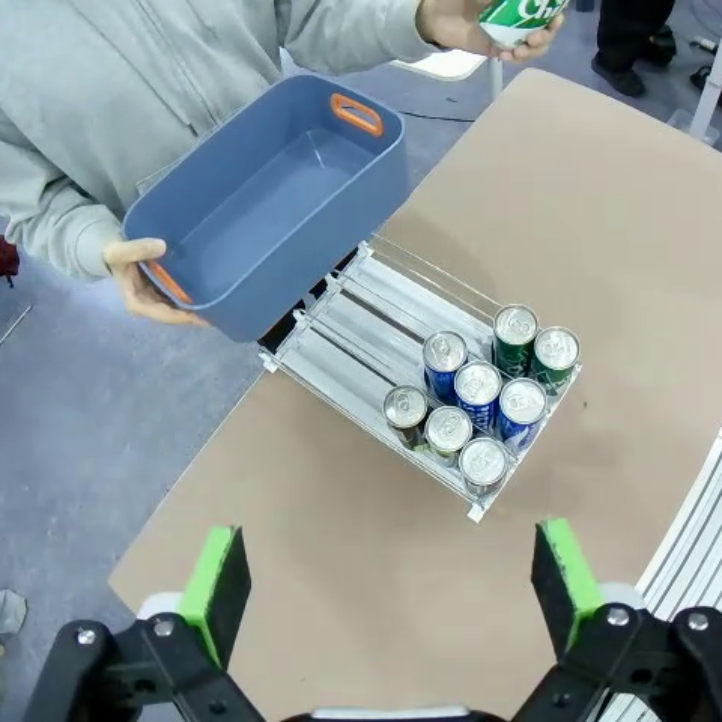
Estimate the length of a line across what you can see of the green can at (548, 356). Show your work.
Real span: about 4.7 cm
Endpoints: (534, 349), (572, 368)
Span in the image = sqrt((572 - 534)^2 + (368 - 349)^2) = 42 px
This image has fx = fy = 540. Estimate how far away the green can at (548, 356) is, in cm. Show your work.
Distance from the camera = focal length * real span / span in the image = 540 * 4.7 / 42 = 60.4 cm
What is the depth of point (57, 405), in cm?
187.6
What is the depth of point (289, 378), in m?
0.776
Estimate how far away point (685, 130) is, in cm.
186.8
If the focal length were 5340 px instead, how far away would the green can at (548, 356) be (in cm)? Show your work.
Distance from the camera = focal length * real span / span in the image = 5340 * 4.7 / 42 = 597.6 cm
